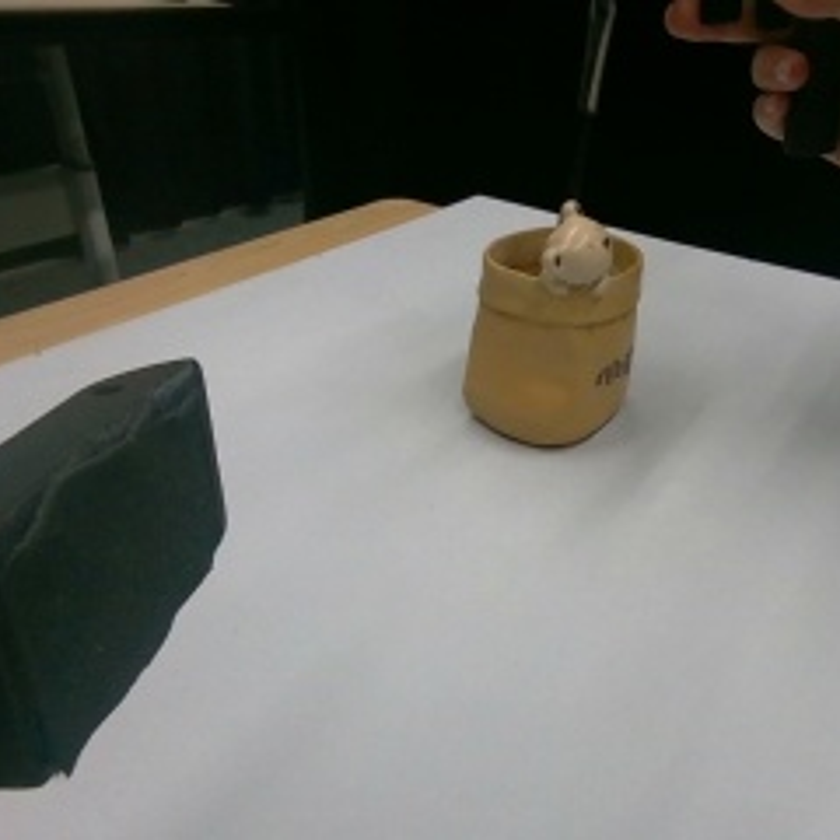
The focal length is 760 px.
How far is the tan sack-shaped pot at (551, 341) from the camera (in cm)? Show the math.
Real span ≈ 7.1 cm
Edges: (475, 327), (631, 349)
Span in the image = √((631 − 475)² + (349 − 327)²) = 158 px
Depth = focal length × real span / span in the image = 760 × 7.1 / 158 = 34.2 cm
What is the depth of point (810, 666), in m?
0.251
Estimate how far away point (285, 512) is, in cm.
30.2
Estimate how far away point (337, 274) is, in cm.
51.6
